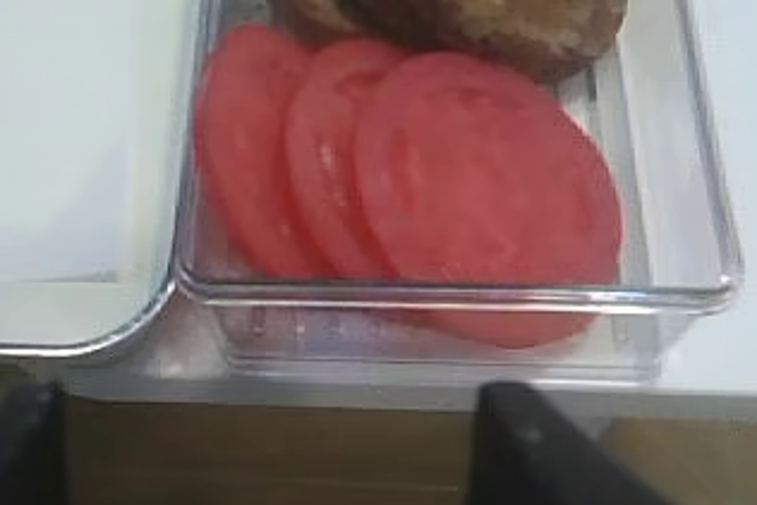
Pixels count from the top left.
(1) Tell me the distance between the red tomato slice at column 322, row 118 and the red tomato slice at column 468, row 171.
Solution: 4.2 cm
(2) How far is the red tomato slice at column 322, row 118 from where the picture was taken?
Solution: 30.9 cm
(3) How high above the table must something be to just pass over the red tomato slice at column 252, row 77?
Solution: 5.1 cm
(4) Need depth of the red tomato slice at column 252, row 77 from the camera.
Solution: 31.3 cm
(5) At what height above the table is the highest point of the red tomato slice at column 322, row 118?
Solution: 4.5 cm
